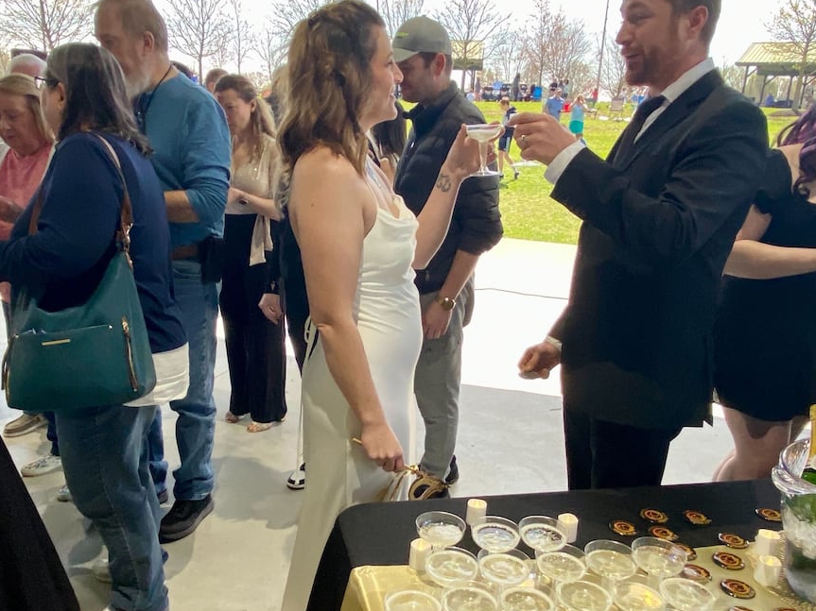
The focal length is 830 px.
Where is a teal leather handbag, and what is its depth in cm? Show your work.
Pixel: (83, 336)
Edges: (53, 409), (122, 167)
Size in pixels = sqrt((122 - 53)^2 + (409 - 167)^2) = 252 px
True size: about 58.4 cm
Depth = focal length * true size / size in pixels = 830 * 58.4 / 252 = 192.3 cm
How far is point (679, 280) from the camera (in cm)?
168.5
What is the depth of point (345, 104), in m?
1.690
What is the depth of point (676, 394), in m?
1.740
